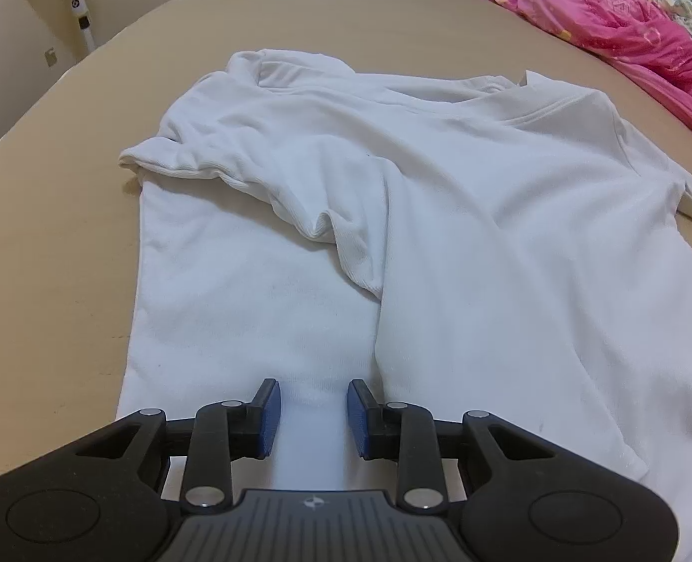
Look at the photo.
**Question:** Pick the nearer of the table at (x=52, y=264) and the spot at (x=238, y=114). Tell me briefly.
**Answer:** Should be the table at (x=52, y=264).

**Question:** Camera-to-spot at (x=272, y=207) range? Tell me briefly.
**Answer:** Roughly 209 millimeters.

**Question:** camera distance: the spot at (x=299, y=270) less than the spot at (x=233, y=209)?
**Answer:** yes

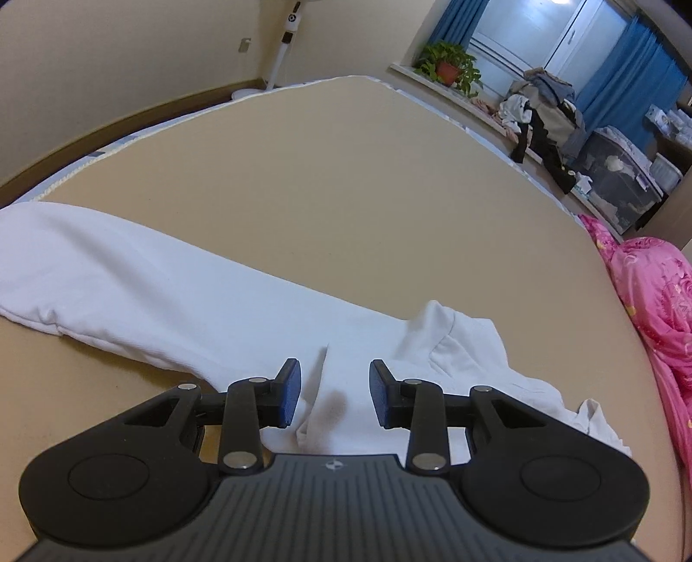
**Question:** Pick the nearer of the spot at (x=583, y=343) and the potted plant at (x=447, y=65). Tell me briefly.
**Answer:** Should be the spot at (x=583, y=343).

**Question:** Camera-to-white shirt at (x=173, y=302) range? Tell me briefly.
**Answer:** Roughly 216 millimeters.

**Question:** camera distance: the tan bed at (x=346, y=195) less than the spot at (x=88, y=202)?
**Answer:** no

